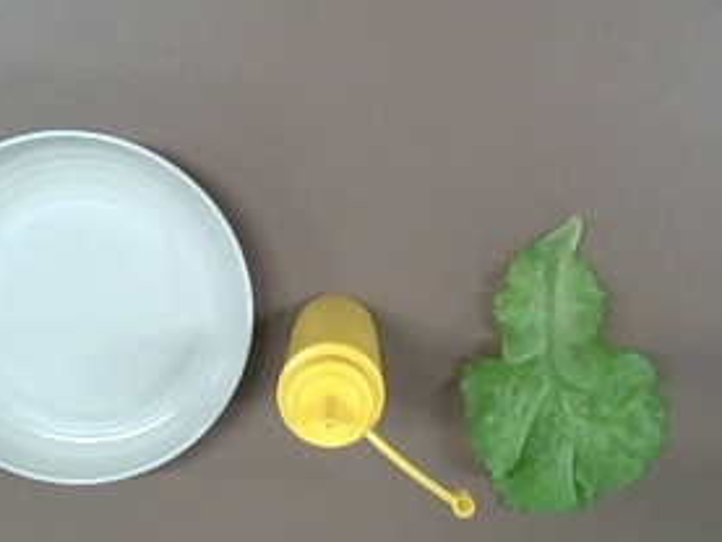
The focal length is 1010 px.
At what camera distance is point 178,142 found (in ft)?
1.864

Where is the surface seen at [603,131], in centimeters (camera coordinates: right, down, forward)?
(13.8, -8.0, 57.1)

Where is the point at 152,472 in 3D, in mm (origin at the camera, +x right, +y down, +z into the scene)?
(-122, 118, 598)

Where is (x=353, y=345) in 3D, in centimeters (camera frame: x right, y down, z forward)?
(-0.4, 3.4, 47.0)

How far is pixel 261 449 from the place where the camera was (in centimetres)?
59.7

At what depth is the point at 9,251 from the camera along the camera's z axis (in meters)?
0.568

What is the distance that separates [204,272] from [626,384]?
0.249 metres

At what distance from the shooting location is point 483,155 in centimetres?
57.2

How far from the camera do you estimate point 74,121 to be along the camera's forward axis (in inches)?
22.26

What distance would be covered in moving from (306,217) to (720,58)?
0.252m

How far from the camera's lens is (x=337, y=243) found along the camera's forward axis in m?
0.579

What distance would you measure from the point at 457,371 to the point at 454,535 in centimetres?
10.0

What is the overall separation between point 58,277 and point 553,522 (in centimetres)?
32.3

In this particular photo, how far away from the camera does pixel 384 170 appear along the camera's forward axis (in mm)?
573

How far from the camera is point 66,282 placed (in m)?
0.572

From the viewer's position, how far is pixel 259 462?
0.598 meters

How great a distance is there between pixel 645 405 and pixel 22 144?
1.246ft

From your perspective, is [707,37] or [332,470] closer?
[707,37]

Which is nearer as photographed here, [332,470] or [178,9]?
[178,9]
